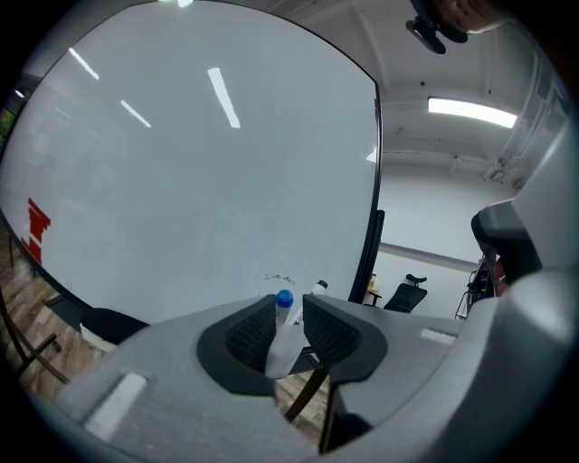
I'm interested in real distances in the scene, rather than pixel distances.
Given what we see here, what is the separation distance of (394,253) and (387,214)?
2.282 feet

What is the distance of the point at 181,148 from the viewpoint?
129 mm

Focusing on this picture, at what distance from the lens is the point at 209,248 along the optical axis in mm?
152

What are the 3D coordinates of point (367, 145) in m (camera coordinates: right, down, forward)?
(0.189, -0.202, 0.271)

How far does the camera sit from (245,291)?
0.172 m

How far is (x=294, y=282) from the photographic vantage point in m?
0.203

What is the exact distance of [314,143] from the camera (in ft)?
0.680

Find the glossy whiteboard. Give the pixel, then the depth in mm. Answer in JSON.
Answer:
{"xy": [181, 181], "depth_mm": 134}

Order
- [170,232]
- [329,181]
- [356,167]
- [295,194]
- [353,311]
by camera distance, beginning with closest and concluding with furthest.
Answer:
[353,311] → [170,232] → [295,194] → [329,181] → [356,167]

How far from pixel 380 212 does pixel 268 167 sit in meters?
0.257

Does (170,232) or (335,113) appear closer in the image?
(170,232)

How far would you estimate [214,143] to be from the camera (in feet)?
0.479

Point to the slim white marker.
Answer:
(297,314)

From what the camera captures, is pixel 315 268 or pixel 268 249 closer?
pixel 268 249

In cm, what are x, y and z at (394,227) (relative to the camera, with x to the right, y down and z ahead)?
(182.2, -2.6, 200.8)

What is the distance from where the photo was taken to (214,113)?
0.141 meters

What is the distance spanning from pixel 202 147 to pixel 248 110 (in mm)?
89

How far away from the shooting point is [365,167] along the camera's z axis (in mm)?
266

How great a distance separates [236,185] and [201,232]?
2.85 inches
